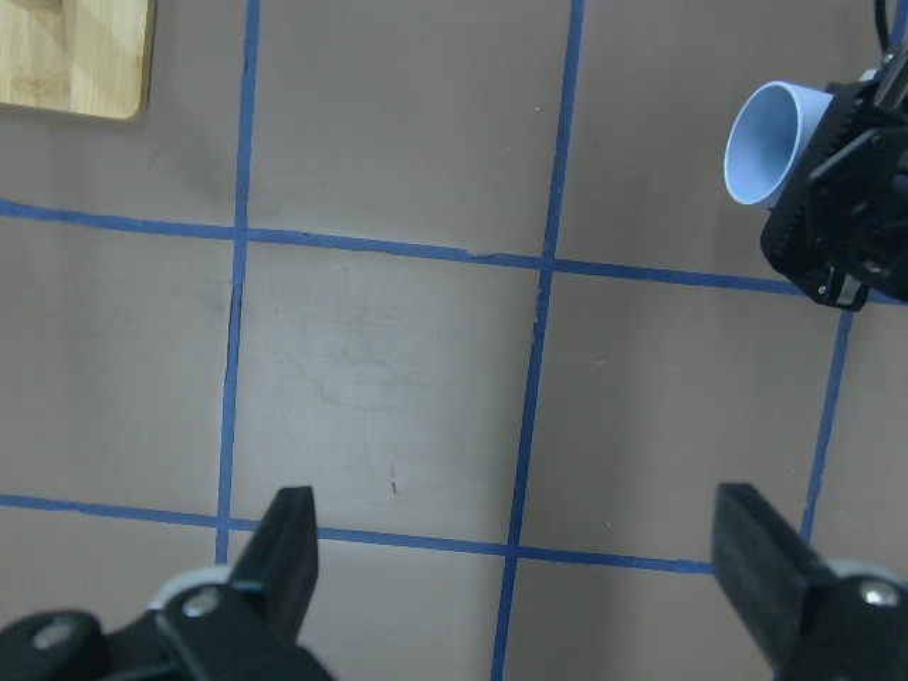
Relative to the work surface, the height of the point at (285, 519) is 40.1 cm.
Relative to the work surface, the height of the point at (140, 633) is 42.6 cm.
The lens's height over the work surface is 52.2 cm.
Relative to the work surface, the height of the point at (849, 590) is 42.6 cm.
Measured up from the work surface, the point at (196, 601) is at 42.9 cm.
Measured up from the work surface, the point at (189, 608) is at 43.0 cm.
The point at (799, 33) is 0.0 cm above the work surface.
